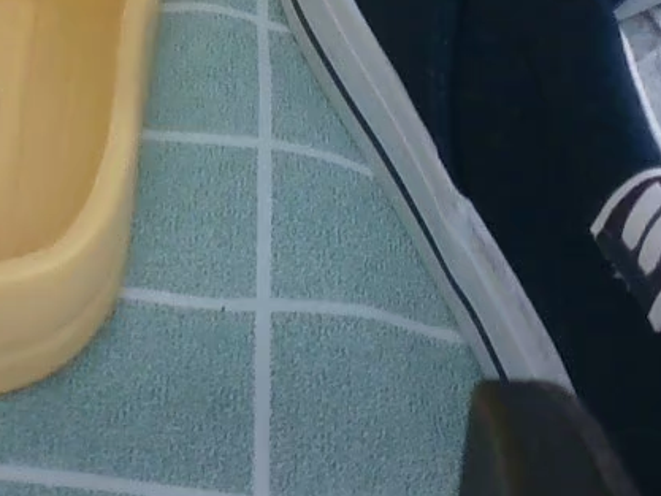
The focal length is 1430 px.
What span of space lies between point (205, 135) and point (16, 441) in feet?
0.305

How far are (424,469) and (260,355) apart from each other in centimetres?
3.6

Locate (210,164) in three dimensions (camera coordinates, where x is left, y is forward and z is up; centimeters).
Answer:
(2.5, 30.4, 1.8)

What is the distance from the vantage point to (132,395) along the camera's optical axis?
0.257m

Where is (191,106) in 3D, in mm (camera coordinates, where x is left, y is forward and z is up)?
(30, 314, 31)

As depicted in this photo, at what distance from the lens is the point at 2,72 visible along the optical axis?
27.2cm

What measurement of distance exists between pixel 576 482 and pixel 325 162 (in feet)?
0.719

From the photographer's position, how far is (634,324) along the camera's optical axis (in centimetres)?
23.2

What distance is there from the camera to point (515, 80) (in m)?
0.256

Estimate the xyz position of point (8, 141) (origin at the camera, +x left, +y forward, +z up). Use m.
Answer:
(0.059, 0.259, 0.019)

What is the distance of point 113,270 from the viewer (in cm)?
25.4

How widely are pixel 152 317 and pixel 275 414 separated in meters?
0.029

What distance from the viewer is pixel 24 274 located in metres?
0.226

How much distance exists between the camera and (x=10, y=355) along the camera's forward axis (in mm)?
235

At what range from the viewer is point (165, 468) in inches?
9.82

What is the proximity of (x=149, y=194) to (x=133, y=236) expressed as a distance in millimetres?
13

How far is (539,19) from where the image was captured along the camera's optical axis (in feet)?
0.833
